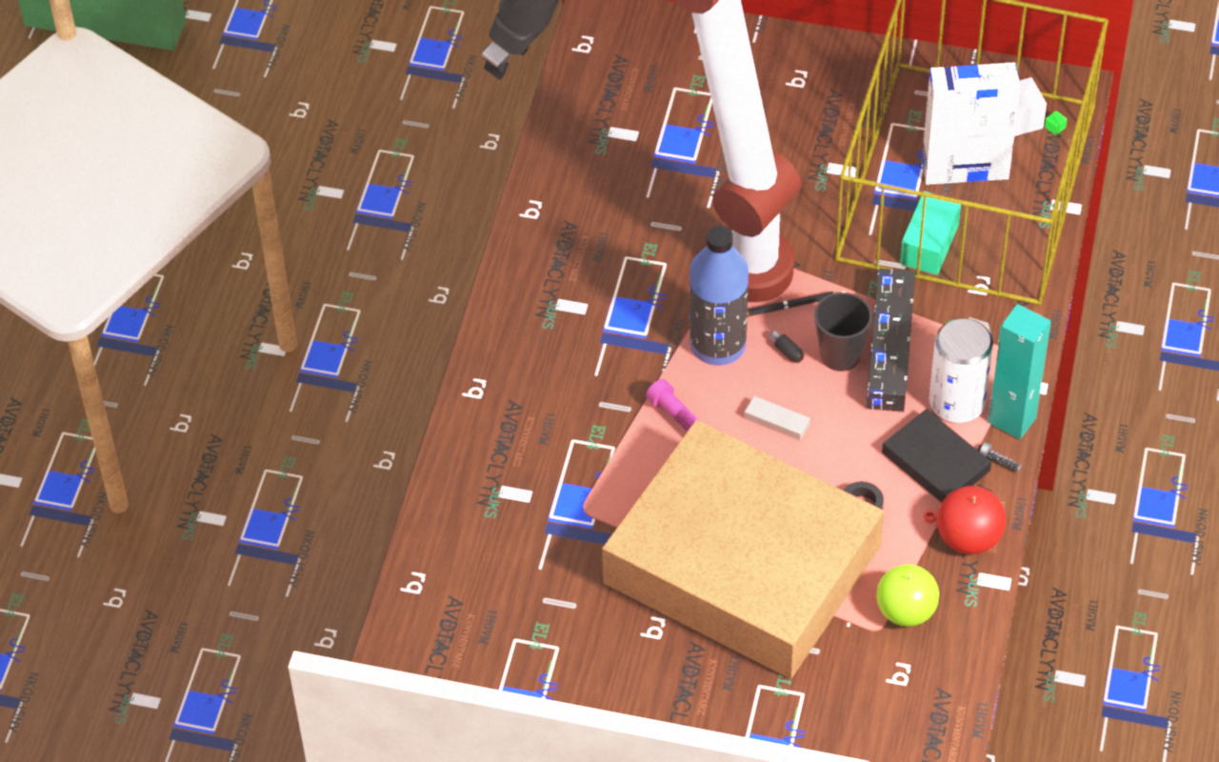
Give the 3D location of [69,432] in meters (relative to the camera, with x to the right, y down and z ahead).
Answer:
(-0.823, 0.079, 4.953)

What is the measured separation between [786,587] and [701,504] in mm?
143

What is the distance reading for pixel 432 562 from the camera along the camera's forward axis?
368.2cm

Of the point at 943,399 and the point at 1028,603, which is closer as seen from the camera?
the point at 943,399

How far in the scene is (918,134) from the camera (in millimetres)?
4043

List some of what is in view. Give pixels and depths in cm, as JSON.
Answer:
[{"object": "bottle", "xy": [718, 300], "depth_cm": 373.2}, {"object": "box", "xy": [935, 455], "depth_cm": 372.7}]

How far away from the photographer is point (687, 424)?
376.0 centimetres

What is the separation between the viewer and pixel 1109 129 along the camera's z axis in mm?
4187

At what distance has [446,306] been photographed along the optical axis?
16.678ft

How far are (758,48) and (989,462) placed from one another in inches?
27.78

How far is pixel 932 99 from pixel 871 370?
1.141 ft

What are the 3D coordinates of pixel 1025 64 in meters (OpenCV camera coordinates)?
(0.526, -0.401, 4.109)

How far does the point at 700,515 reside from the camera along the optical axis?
3.622 m

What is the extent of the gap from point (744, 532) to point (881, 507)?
18.1cm

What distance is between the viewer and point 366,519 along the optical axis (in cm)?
484.9

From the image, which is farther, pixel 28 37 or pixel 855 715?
pixel 28 37

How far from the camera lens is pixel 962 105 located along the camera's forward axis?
3879 millimetres

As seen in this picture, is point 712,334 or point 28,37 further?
point 28,37
